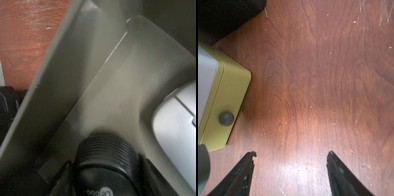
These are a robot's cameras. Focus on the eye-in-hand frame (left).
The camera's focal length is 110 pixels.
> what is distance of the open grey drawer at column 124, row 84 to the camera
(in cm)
8.6 cm
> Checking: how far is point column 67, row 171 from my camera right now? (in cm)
7.2 cm
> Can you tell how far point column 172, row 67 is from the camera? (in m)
0.072 m
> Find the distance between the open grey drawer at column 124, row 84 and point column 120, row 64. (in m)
0.015 m
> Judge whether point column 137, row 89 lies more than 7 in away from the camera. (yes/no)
no
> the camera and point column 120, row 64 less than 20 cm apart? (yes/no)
yes
